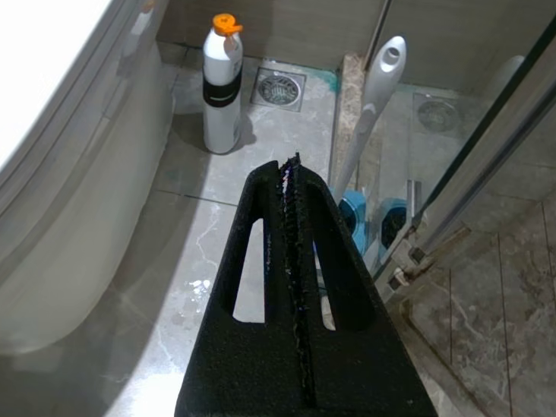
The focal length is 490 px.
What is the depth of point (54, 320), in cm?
67.3
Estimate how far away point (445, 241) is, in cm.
40.8
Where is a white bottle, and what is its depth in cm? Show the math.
Pixel: (223, 45)
Endpoints: (203, 83), (241, 83)
Size in pixels = 241 - 203 = 38 px
Physical size ≈ 5.9 cm
Depth = focal length · physical size / size in pixels = 490 · 5.9 / 38 = 76.1 cm
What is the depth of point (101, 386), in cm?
69.3
